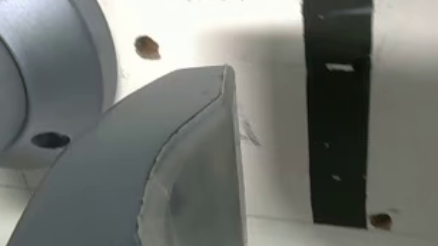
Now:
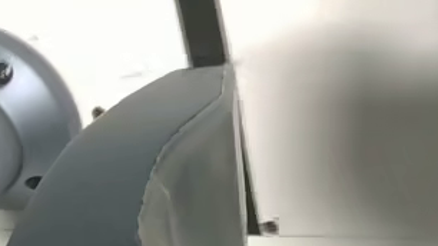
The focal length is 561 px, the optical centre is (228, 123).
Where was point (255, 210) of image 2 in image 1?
[365, 200]
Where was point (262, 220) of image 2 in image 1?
[372, 213]
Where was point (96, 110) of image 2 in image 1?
[141, 40]
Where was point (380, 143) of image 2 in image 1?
out of view
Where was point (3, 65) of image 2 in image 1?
out of view
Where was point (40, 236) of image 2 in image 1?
on the gripper
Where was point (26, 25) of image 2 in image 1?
out of view
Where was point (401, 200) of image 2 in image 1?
out of view
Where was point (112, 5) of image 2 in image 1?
out of view
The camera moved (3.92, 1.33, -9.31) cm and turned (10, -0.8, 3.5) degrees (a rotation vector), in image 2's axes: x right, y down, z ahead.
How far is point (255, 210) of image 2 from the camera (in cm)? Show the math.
In image 1: (365, 200)
Lens distortion: small
Corrected for the turn = (365, 200) rotated by (-10, 0.8, -3.5) degrees = (387, 294)
Shift in x = 387 - 255 = 132 px
Pixels from centre = 387 - 228 = 159 px
Depth = (focal length * move right - pixels from centre * move ahead) / shift = (561 * 3.92 - 159 * (-9.31)) / 132 = (2199.12 - (-1480.29)) / 132 = 3679.41 / 132 = 27.9 cm
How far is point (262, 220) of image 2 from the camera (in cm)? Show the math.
In image 1: (372, 213)
Lens distortion: small
Corrected for the turn = (372, 213) rotated by (-10, 0.8, -3.5) degrees = (395, 308)
Shift in x = 395 - 262 = 133 px
Pixels from centre = 395 - 228 = 167 px
Depth = (focal length * move right - pixels from centre * move ahead) / shift = (561 * 3.92 - 167 * (-9.31)) / 133 = (2199.12 - (-1554.77)) / 133 = 3753.89 / 133 = 28.2 cm
